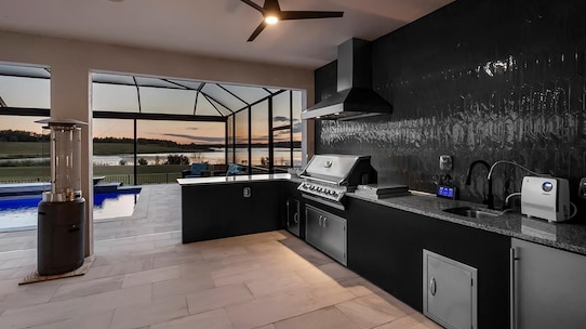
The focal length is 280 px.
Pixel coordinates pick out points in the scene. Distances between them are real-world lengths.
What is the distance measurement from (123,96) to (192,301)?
8.47m

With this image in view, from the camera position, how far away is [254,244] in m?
3.90

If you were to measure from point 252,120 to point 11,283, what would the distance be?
6.15 m

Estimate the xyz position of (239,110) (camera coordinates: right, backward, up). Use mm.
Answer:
(-1790, -9211, 1772)

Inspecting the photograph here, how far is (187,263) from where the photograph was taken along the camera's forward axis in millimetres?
3249

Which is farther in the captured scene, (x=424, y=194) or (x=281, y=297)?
(x=424, y=194)

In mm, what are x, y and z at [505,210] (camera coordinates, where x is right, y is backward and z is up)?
(1615, -2261, -347)

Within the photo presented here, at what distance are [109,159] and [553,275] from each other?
39.2ft

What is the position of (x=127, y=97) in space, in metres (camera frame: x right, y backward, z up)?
(-5.38, -8.82, 2.15)

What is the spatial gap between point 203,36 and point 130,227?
11.0ft

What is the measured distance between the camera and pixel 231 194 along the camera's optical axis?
4204mm

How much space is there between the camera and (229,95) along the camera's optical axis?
322 inches

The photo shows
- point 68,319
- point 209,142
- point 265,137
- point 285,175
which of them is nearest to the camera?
point 68,319

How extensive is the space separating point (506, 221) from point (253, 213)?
125 inches

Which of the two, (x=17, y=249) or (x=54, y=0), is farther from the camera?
(x=17, y=249)

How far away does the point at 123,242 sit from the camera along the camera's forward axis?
12.9ft

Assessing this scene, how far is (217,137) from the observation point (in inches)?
439

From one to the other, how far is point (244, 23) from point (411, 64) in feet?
6.16

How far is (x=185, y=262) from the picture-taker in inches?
129

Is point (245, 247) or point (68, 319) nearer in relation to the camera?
point (68, 319)

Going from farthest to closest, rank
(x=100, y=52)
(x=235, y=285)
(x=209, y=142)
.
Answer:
(x=209, y=142) > (x=100, y=52) > (x=235, y=285)

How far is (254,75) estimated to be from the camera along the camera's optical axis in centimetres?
445

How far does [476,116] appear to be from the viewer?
2540mm
